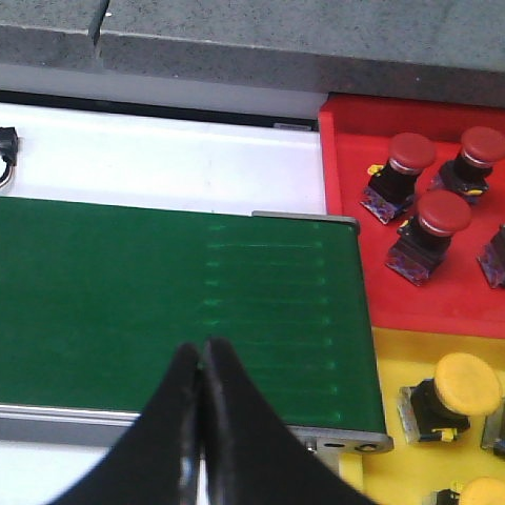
What's the length of the vector from the yellow tray at x=398, y=478 to the yellow button at x=468, y=388?
A) 2.7 cm
B) 4.8 cm
C) 8.4 cm
C
need width of the yellow button at x=468, y=388
A) 5.9 cm
B) 3.7 cm
C) 2.2 cm
B
Of the yellow button at x=468, y=388 and the red tray at x=457, y=302, which has the smaller depth?
A) the yellow button
B) the red tray
A
